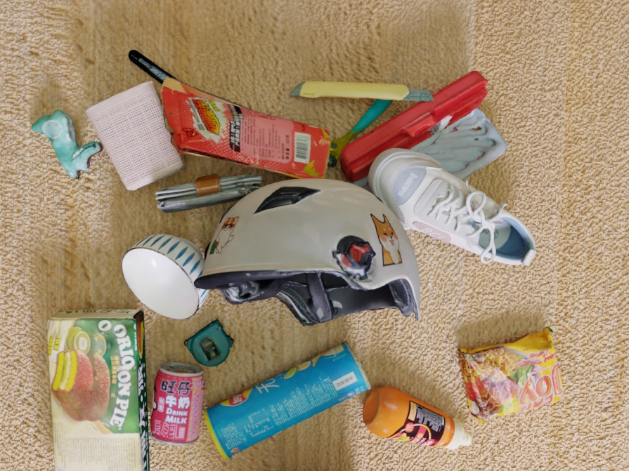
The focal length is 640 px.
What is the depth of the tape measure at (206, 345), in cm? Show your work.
Edge pixels: (195, 360), (229, 335)
True size ~ 5.6 cm
Apparent size = sqrt((229 - 195)**2 + (360 - 335)**2) = 42 px
Depth = focal length * true size / apparent size = 640 * 5.6 / 42 = 85.3 cm
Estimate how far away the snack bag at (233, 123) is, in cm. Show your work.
Edge pixels: (163, 110), (326, 165)
True size ~ 20.9 cm
Apparent size = sqrt((326 - 163)**2 + (165 - 110)**2) = 172 px
Depth = focal length * true size / apparent size = 640 * 20.9 / 172 = 77.8 cm
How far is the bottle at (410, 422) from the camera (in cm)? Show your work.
Edge pixels: (368, 394), (470, 444)
True size ~ 15.1 cm
Apparent size = sqrt((470 - 368)**2 + (444 - 394)**2) = 114 px
Depth = focal length * true size / apparent size = 640 * 15.1 / 114 = 84.8 cm
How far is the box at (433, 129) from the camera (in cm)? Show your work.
Edge pixels: (341, 169), (487, 82)
True size ~ 21.3 cm
Apparent size = sqrt((487 - 341)**2 + (169 - 82)**2) = 170 px
Depth = focal length * true size / apparent size = 640 * 21.3 / 170 = 80.2 cm
